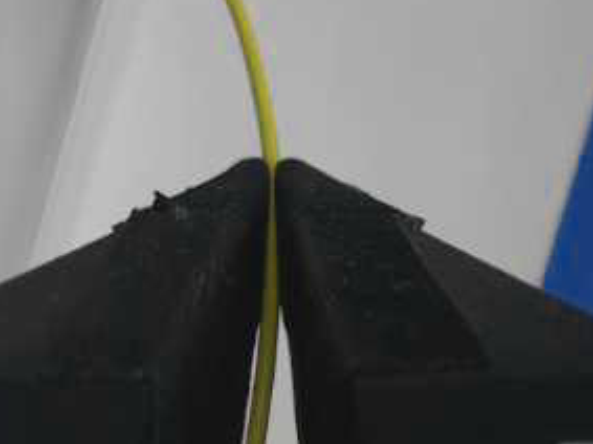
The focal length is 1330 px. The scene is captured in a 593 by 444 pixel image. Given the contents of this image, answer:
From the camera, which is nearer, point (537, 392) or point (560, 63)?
point (537, 392)

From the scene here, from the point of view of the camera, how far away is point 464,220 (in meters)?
0.23

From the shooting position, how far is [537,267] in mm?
241

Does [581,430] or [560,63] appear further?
[560,63]

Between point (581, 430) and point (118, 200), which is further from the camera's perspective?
point (118, 200)

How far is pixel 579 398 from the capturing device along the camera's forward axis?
76 mm

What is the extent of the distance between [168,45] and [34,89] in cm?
3.0

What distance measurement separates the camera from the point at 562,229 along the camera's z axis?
0.789 ft

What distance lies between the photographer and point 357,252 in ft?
0.38

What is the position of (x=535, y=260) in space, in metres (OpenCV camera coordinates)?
(0.043, 0.007, 0.241)

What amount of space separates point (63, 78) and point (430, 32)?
0.07 m

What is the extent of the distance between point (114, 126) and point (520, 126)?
0.07 metres

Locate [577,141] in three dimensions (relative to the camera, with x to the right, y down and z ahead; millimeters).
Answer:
(50, -14, 237)

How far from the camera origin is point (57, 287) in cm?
9.9

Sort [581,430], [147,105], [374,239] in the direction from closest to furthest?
1. [581,430]
2. [374,239]
3. [147,105]

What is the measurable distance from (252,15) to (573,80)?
0.06 metres

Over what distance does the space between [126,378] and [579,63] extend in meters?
0.17

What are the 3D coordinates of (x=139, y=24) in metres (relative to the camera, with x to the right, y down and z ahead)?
(-0.026, -0.032, 0.215)

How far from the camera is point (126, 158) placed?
8.77 inches

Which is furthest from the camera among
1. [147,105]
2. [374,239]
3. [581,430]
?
[147,105]

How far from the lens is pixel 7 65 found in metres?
0.20

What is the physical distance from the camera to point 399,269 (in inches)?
4.26

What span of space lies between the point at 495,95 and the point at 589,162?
0.02 m
